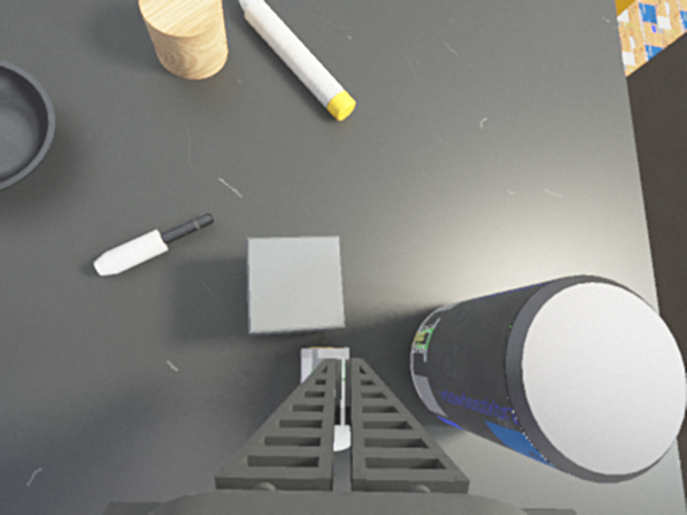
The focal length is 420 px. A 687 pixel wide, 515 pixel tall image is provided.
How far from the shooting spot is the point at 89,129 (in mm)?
244

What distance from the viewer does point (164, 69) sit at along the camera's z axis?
0.854 feet

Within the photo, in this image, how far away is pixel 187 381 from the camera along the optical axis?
0.741 feet

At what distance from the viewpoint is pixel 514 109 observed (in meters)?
0.301

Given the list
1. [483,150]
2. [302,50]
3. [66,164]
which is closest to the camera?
[66,164]

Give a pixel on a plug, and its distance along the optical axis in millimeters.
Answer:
[146,247], 225 millimeters

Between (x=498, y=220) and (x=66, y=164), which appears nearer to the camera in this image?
(x=66, y=164)

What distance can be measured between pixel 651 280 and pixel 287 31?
0.976 feet

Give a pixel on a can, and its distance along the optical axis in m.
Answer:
[557,374], 0.146 m

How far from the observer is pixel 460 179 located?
0.281 metres

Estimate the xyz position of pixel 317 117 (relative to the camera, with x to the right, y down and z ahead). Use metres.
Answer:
(-0.017, -0.091, 0.272)

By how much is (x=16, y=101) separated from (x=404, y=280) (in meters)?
0.245

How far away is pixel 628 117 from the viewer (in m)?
0.318

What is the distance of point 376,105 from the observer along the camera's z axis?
28.1 centimetres

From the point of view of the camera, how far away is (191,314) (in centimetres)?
23.3

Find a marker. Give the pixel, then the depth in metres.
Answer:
[298, 58], 0.262 metres

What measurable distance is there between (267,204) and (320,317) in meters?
0.088

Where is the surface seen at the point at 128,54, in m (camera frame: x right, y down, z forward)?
(-0.133, -0.125, 0.258)

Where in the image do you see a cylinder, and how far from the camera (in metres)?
(187, 35), 0.226 metres

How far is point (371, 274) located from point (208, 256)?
9.7cm

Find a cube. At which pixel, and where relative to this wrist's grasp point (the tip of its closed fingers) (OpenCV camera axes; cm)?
[294,284], offset (-2.4, -2.8, 4.5)

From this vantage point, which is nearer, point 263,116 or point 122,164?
point 122,164
